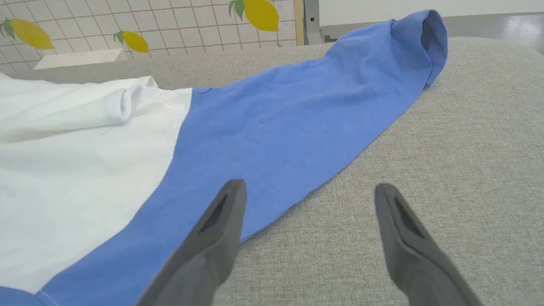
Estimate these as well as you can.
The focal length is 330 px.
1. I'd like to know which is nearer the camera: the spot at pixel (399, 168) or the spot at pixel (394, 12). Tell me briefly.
Closer: the spot at pixel (399, 168)
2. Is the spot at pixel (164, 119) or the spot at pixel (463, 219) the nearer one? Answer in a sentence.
The closer one is the spot at pixel (463, 219).
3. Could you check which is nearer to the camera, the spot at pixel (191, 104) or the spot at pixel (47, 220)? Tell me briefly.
Going with the spot at pixel (47, 220).
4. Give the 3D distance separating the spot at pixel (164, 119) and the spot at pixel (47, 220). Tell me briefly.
approx 9.9 centimeters
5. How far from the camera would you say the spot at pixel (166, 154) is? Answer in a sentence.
It's roughly 23.0 centimeters from the lens.
